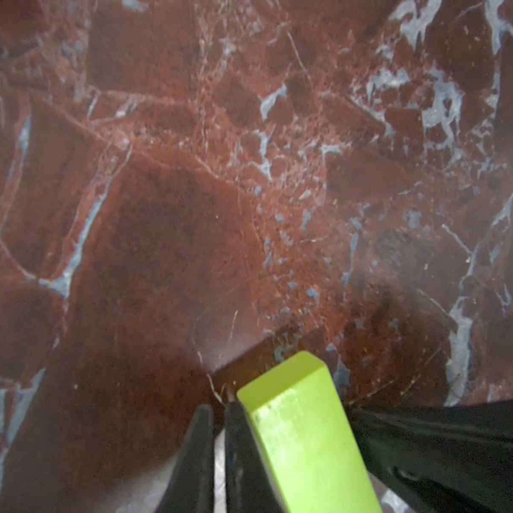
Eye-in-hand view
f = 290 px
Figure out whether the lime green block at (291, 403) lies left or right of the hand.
Right
